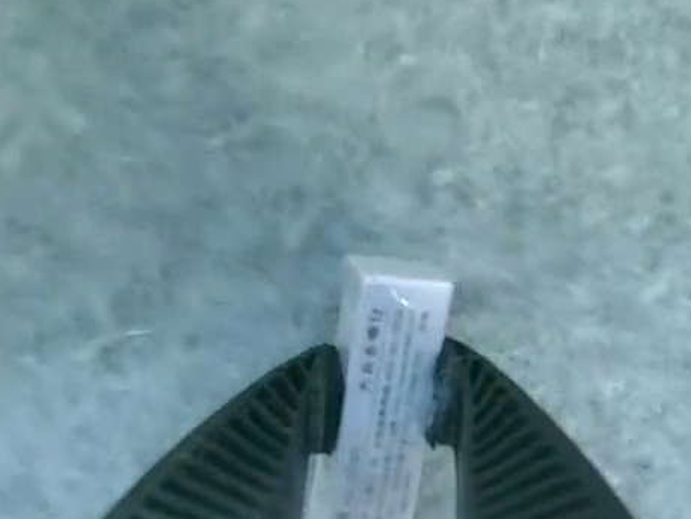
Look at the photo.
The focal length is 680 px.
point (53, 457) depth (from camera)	16 centimeters
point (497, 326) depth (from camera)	13 centimeters
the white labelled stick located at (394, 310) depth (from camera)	12 centimeters
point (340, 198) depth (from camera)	13 centimeters
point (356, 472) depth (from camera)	12 centimeters
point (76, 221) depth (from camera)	15 centimeters
